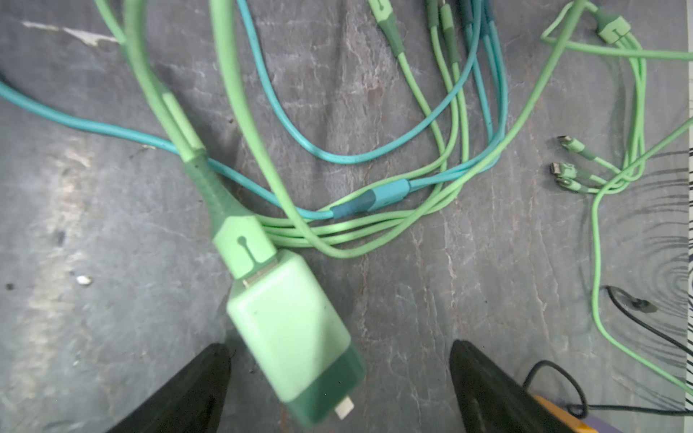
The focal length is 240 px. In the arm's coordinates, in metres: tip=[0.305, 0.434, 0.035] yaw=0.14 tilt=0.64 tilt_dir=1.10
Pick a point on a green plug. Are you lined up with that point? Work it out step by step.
Green plug: at (292, 337)
Spot straight below the gripper: (336, 353)
Error right in the picture: about -0.020 m
Error up in the picture: about 0.015 m
Picture right, in the arm's axes = (cos(yaw), sin(yaw)) = (cos(0.14), sin(0.14)) = (0.990, 0.140)
Picture up, in the arm's axes = (-sin(yaw), cos(yaw)) = (-0.140, 0.990)
Move = error right * picture right + error up * picture up = -0.020 * (0.990, 0.140) + 0.015 * (-0.140, 0.990) = (-0.022, 0.012) m
Goal = tip + move = (0.305, 0.434) + (-0.022, 0.012) = (0.283, 0.446) m
Distance to move = sqrt((-0.022)^2 + 0.012^2) = 0.025 m
Lined up (within 0.02 m)? 0.025 >= 0.02, so no
